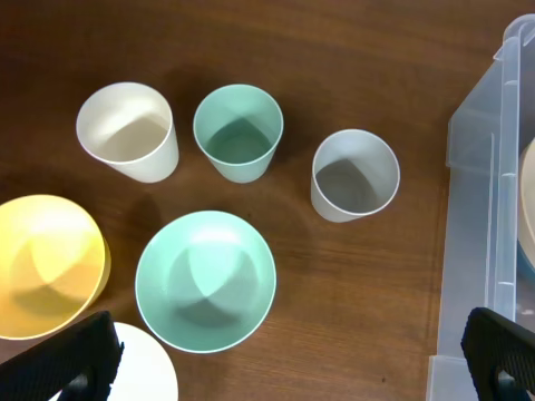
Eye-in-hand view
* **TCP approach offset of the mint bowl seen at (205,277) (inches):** 8
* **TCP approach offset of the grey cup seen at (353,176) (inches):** 11
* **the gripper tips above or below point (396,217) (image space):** below
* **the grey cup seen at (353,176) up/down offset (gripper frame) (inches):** 3 down
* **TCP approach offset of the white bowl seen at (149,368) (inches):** 6
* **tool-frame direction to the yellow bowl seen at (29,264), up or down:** down
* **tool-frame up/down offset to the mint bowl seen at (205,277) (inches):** 6 down
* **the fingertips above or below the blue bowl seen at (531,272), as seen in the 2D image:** below
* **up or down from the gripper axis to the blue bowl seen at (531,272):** down
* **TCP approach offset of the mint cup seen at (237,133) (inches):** 12
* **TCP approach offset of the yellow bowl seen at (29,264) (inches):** 8
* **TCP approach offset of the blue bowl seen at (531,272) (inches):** 8
